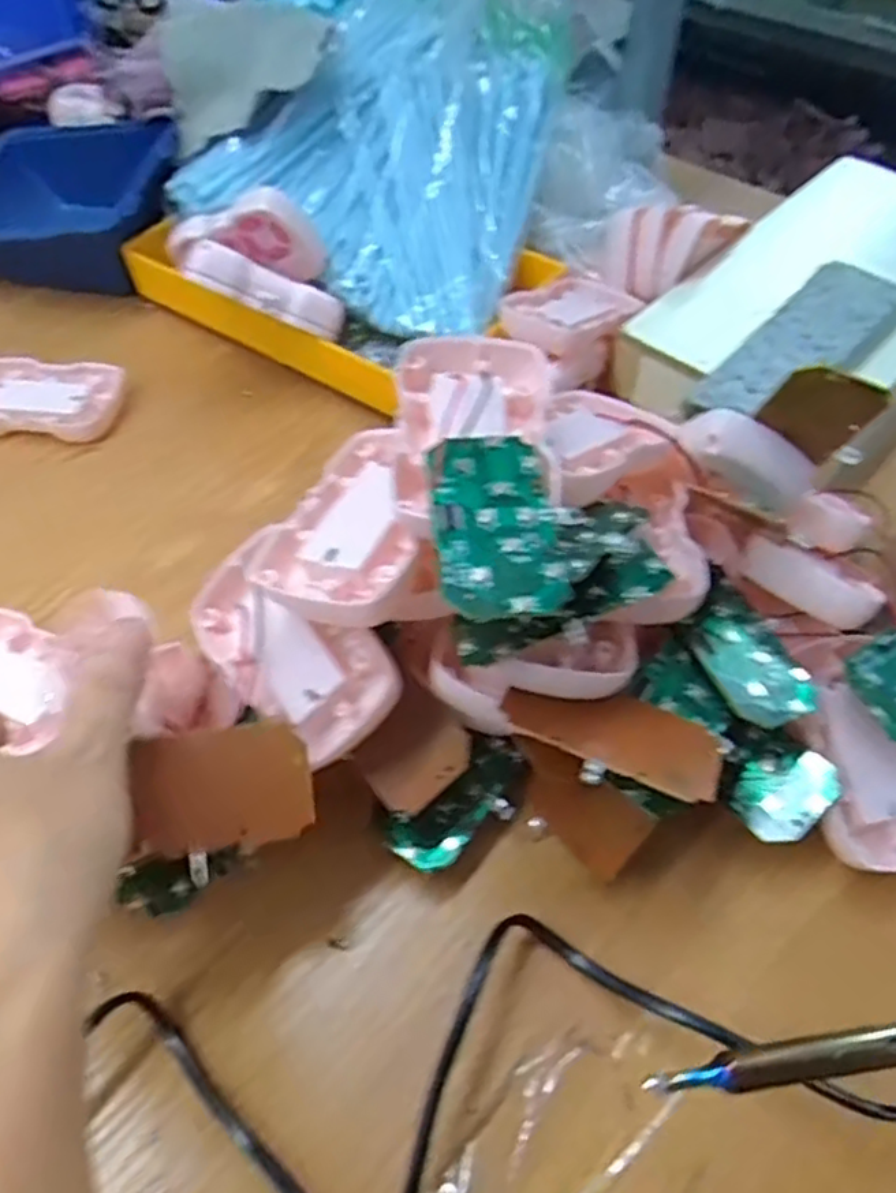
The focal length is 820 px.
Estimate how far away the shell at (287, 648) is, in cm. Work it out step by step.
Endpoints: (218, 566), (369, 735)
True size ~ 8.3 cm
Size in the image = sqrt((369 - 218)**2 + (735 - 566)**2) = 227 px
Depth = focal length * true size / size in the image = 820 * 8.3 / 227 = 30.0 cm
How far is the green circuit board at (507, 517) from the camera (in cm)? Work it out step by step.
Endpoints: (498, 436), (498, 619)
True size ~ 5.7 cm
Size in the image = 619 - 436 = 183 px
Depth = focal length * true size / size in the image = 820 * 5.7 / 183 = 25.5 cm
